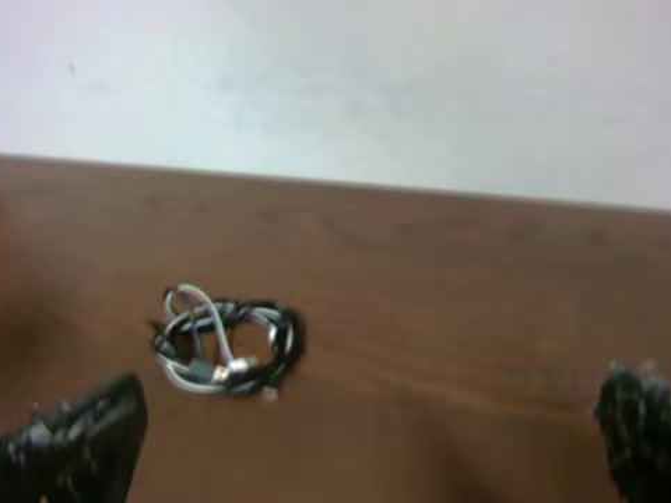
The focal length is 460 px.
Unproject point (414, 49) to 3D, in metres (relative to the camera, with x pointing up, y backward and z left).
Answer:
(0.241, -0.534, -0.095)

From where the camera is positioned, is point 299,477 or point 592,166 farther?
point 592,166

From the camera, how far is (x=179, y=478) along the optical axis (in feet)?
1.11

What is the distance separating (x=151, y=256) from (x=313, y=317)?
24.6 centimetres

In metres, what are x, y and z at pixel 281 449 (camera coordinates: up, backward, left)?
(-0.150, -0.346, 0.040)

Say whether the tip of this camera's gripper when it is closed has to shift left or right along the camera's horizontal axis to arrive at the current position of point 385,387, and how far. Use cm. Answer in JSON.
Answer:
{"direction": "right", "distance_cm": 3.6}

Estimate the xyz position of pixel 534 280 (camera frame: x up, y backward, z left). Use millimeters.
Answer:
(-30, -459, -208)

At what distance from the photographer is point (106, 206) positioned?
69.6 cm

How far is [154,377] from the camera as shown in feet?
1.37

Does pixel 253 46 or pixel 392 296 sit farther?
pixel 253 46

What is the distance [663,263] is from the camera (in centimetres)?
45.5

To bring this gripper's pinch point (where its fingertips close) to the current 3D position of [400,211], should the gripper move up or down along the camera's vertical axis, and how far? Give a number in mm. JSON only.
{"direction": "up", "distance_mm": 87}

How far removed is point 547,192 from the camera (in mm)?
576

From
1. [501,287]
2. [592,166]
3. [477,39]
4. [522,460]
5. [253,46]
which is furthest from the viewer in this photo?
[253,46]

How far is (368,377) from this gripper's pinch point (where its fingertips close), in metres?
0.30

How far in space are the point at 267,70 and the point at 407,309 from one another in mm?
381

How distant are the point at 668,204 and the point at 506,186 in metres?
0.20

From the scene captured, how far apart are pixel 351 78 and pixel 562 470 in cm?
48.5

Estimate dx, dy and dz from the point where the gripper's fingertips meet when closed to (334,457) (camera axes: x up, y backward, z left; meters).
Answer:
(-0.118, -0.240, 0.006)

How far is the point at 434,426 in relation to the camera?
34.3 centimetres

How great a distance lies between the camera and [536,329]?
40.6 cm

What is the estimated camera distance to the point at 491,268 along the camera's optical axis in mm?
482

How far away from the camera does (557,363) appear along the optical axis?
37.4 centimetres

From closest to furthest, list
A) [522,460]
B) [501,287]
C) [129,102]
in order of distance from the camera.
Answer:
[522,460]
[501,287]
[129,102]

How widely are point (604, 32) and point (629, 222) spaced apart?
0.22 m

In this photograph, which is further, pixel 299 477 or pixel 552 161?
pixel 552 161

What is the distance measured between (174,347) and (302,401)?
0.13m
